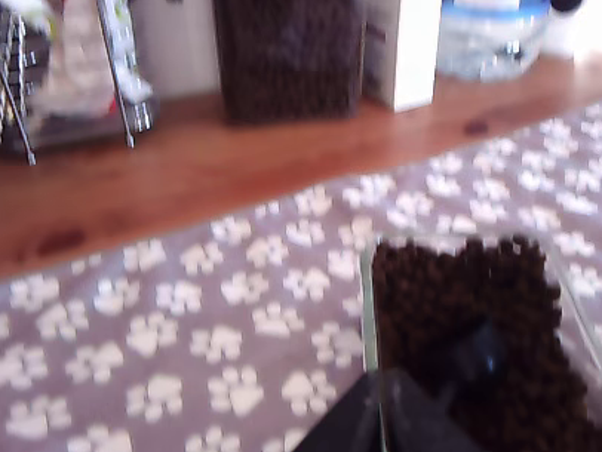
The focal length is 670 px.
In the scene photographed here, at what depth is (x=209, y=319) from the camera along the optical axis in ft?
1.447

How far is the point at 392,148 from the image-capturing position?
0.644 meters

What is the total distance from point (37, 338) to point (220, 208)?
181mm

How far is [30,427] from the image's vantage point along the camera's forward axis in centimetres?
37.2

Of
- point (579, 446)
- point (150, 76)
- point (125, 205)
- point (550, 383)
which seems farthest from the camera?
point (150, 76)

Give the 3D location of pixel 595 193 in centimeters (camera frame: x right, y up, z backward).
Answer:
(25.4, 2.8, -56.3)

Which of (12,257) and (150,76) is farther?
(150,76)

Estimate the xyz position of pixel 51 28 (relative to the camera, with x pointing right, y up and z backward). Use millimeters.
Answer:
(-205, 162, -583)

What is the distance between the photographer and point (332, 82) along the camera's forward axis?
0.676 m

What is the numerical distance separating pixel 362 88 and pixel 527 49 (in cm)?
20.2

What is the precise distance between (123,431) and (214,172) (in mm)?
289

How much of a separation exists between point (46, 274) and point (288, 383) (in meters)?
0.200

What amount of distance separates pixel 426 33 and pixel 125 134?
0.315 metres

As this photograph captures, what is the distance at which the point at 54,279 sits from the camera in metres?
0.479

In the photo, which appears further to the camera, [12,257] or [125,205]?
[125,205]

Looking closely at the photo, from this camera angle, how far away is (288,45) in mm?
645

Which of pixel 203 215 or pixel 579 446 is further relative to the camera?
pixel 203 215

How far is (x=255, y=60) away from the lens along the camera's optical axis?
64.9 cm

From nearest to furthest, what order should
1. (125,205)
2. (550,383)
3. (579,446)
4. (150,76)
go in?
(579,446) < (550,383) < (125,205) < (150,76)

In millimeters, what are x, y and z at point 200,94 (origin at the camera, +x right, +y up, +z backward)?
(-109, 145, -756)

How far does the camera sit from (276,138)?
2.186ft

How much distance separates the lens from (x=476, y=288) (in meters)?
0.385

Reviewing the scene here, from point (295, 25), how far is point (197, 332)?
334 millimetres
